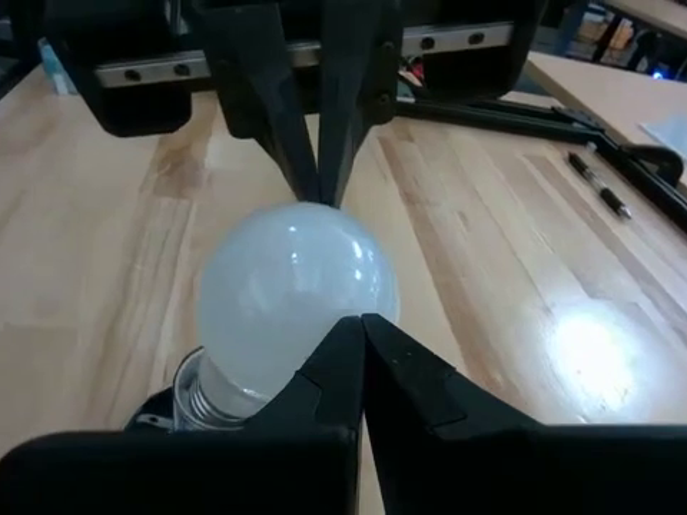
### Estimate the real-world distance between the bulb at pixel [295, 299] and pixel [221, 342].
A: 4.2 centimeters
B: 2.3 centimeters
C: 14.5 centimeters
D: 7.8 centimeters
B

### Estimate how far from the lens the bulb at pixel [295, 299] is.
A: 3.1 centimeters
B: 11.1 centimeters
C: 5.9 centimeters
B

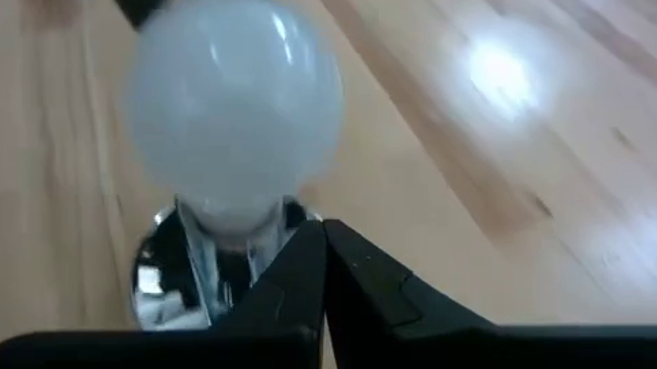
### Estimate the real-world distance between pixel [40, 252] and pixel [491, 177].
A: 44.2 centimeters
B: 25.3 centimeters
B

### Estimate how far from the lens pixel [22, 85] is.
A: 27.3 centimeters
B: 45.7 centimeters
A

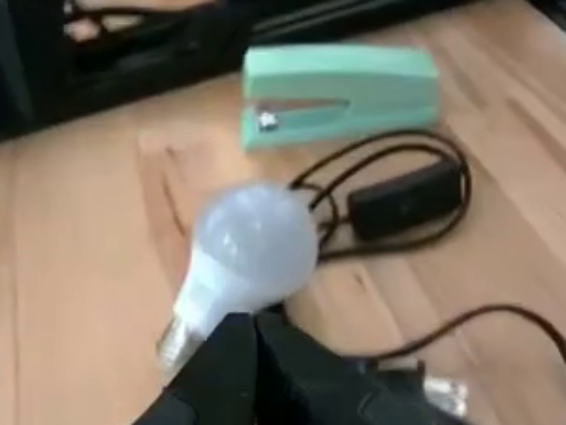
### Estimate the real-world distance between pixel [66, 330] and the bulb at pixel [237, 258].
A: 11.3 centimeters
B: 23.4 centimeters
A

### Estimate how far from the lens the bulb at pixel [237, 258] is.
A: 26.1 centimeters
B: 11.8 centimeters
C: 17.5 centimeters
D: 7.9 centimeters
A

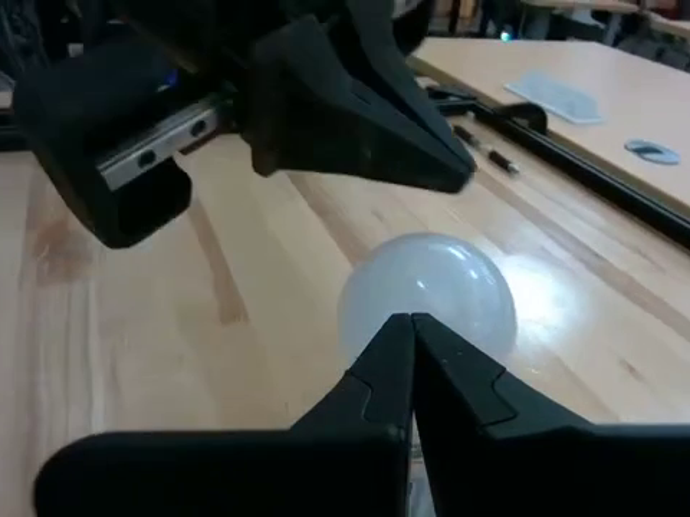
### Estimate the real-world distance between pixel [644, 270] and pixel [383, 122].
A: 36.6 centimeters
B: 21.1 centimeters
A

### Estimate how far from the lens pixel [644, 270] is.
A: 9.4 centimeters
B: 40.4 centimeters
C: 19.5 centimeters
B

